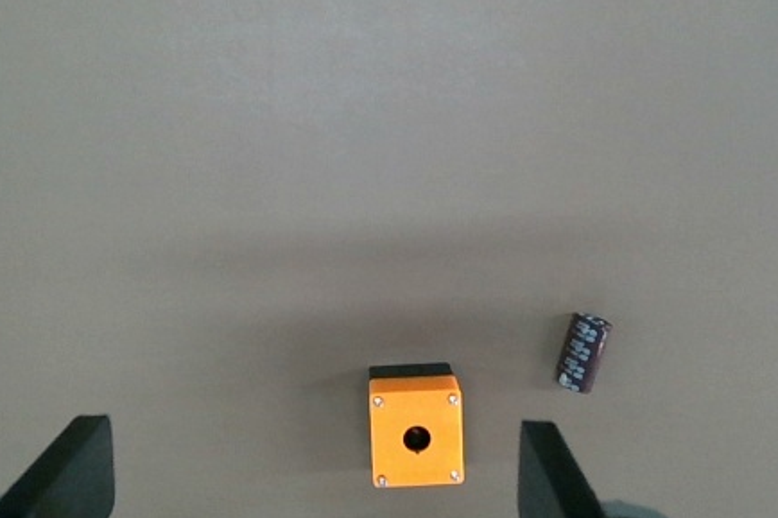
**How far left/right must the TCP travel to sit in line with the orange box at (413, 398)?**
49 mm to the right

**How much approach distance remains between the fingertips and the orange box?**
about 367 mm

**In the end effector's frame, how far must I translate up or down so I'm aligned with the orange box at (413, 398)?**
152 mm down

